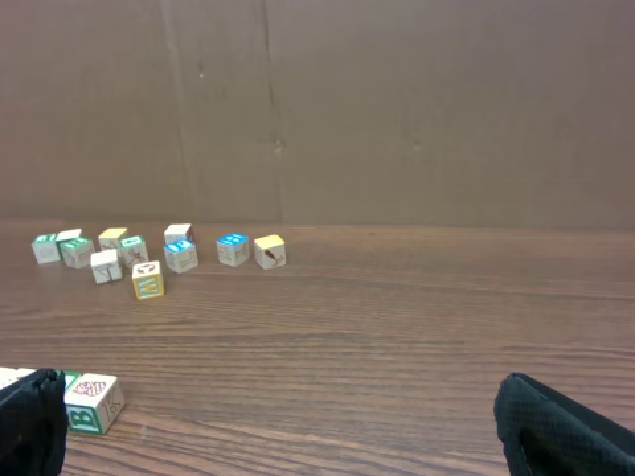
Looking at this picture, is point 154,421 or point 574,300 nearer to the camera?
point 154,421

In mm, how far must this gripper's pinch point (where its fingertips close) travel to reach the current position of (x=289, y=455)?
228

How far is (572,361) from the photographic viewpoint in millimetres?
364

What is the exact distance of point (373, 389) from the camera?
34.4 cm

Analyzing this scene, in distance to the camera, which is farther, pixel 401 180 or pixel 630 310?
pixel 401 180

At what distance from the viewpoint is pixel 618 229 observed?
57.9 centimetres

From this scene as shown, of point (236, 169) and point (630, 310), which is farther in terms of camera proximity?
point (236, 169)

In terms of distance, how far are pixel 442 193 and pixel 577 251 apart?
0.572 feet

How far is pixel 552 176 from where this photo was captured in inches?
22.26

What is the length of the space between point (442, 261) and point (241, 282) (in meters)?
0.24

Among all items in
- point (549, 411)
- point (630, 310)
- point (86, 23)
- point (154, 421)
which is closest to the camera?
point (549, 411)

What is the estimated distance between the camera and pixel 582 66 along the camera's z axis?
1.668 feet

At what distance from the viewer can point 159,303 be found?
1.537 feet

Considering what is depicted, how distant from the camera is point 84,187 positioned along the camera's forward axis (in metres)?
0.71

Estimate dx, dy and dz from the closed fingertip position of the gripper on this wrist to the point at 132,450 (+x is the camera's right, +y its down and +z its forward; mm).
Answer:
(-126, 117, 202)

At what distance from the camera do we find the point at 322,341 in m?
0.40

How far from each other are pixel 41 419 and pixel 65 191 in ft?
2.46

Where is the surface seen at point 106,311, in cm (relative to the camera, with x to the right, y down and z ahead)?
(-23.2, 8.1, 45.6)

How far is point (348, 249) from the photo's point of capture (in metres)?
0.57

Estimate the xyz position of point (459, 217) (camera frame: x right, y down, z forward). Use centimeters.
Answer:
(19.7, -2.9, 61.0)

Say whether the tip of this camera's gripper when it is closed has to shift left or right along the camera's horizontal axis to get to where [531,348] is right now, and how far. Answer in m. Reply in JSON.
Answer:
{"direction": "right", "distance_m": 0.190}

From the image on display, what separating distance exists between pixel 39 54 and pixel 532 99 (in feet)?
2.29

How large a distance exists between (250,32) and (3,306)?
1.491ft

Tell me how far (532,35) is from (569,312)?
0.32 m

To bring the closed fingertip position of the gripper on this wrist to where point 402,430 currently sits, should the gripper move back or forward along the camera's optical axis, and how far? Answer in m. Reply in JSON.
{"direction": "forward", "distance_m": 0.212}

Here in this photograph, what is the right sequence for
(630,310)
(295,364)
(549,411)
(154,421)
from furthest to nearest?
1. (630,310)
2. (295,364)
3. (154,421)
4. (549,411)

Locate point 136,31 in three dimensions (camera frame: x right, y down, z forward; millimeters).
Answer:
(-253, -290, 580)
